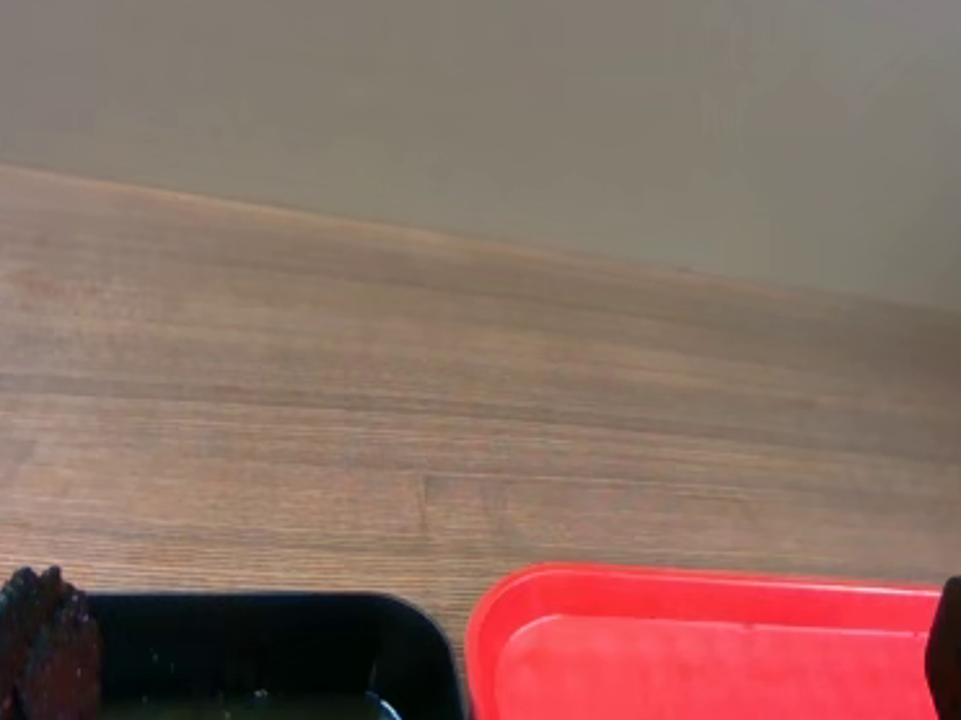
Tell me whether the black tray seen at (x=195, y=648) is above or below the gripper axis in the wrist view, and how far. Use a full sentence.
In the tool frame, the up-or-down offset from the tool line to the black tray seen at (x=195, y=648) is 12.7 cm down.
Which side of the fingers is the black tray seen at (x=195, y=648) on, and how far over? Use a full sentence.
The horizontal offset in the image from the tool tip to the black tray seen at (x=195, y=648) is 9.5 cm to the left.
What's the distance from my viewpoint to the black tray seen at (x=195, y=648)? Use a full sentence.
From the viewpoint of this photo, the black tray seen at (x=195, y=648) is 25.4 cm away.
